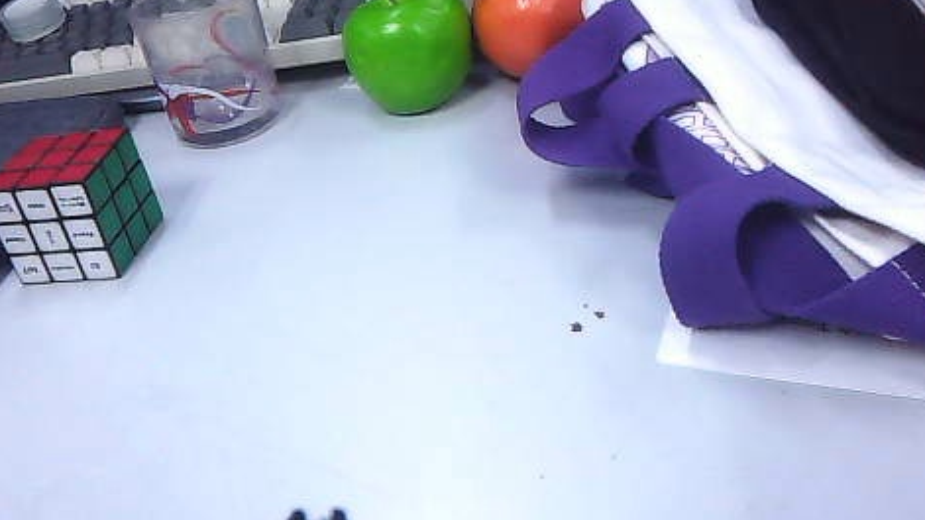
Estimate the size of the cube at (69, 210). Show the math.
Actual size ≈ 7.9 cm
Endpoints: (2, 241), (148, 175)
Size in the image = √((148 − 2)² + (241 − 175)²) = 160 px
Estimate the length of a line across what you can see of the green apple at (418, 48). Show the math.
Actual size ≈ 7.4 cm
Endpoints: (344, 48), (470, 48)
Size in the image = 470 − 344 = 126 px
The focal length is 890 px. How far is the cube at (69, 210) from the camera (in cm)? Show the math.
Distance from the camera = focal length × actual size / size in the image = 890 × 7.9 / 160 = 43.9 cm
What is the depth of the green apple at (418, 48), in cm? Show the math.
Distance from the camera = focal length × actual size / size in the image = 890 × 7.4 / 126 = 52.3 cm
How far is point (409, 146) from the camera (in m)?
0.511
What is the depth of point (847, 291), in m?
0.281
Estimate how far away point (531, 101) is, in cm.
41.6
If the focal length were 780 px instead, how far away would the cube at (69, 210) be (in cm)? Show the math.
Distance from the camera = focal length × actual size / size in the image = 780 × 7.9 / 160 = 38.5 cm
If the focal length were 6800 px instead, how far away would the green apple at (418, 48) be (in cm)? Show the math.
Distance from the camera = focal length × actual size / size in the image = 6800 × 7.4 / 126 = 399.4 cm
